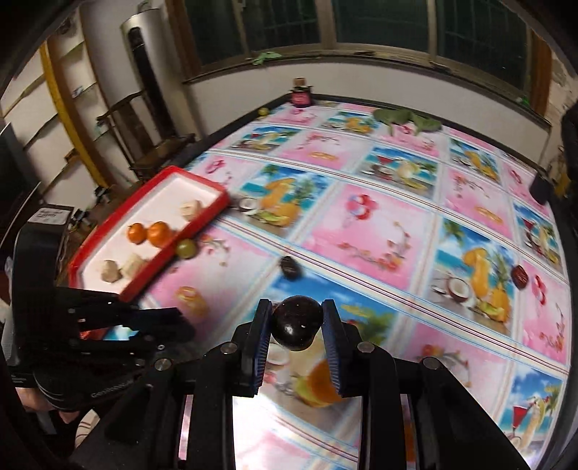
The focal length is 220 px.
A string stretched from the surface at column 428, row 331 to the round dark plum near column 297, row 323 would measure 146 millimeters.
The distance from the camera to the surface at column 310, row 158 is 360 millimeters.
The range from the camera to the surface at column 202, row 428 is 41 millimeters.
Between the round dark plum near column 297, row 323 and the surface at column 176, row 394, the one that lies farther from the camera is the round dark plum near column 297, row 323.
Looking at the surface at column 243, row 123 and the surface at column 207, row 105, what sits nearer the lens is the surface at column 243, row 123.
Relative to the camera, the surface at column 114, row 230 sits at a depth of 323 millimeters.
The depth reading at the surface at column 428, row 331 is 171 millimeters.
